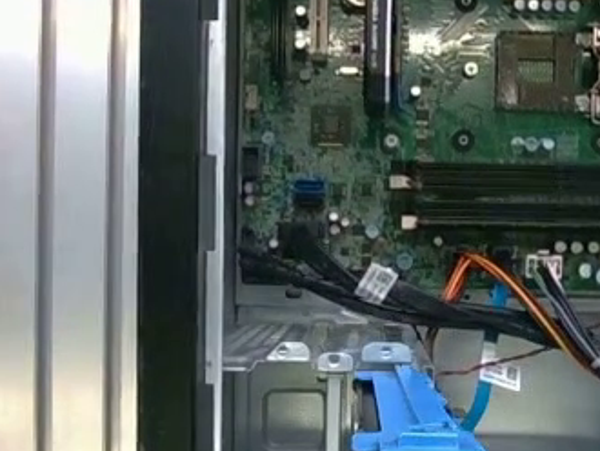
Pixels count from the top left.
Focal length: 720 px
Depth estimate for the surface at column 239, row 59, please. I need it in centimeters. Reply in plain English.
In camera coordinates, the surface at column 239, row 59 has a depth of 40.0 cm.
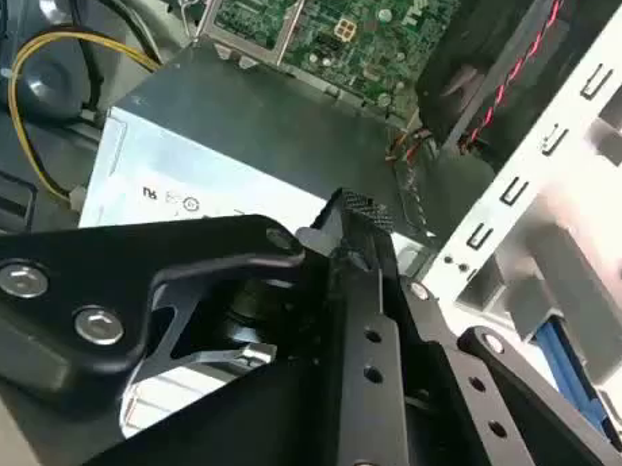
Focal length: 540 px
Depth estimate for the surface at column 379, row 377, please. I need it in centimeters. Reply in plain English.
In camera coordinates, the surface at column 379, row 377 has a depth of 8.7 cm.
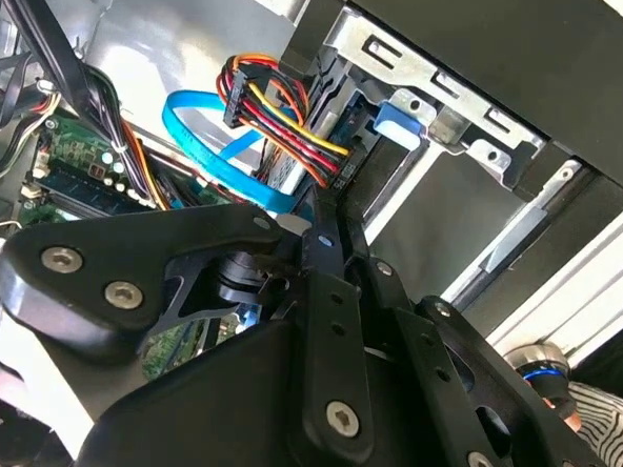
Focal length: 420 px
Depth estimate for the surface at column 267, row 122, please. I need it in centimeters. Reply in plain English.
In camera coordinates, the surface at column 267, row 122 has a depth of 15.6 cm.
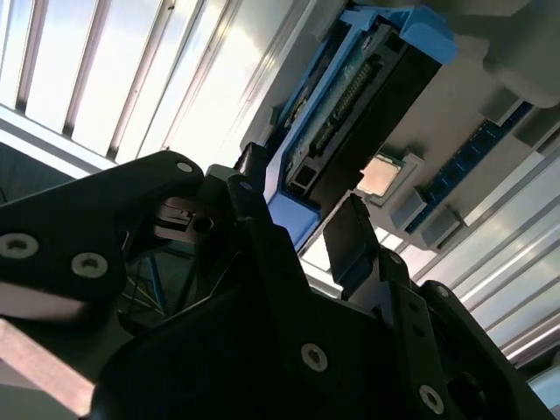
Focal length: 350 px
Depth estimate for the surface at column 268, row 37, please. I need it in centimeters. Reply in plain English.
In camera coordinates, the surface at column 268, row 37 has a depth of 25.0 cm.
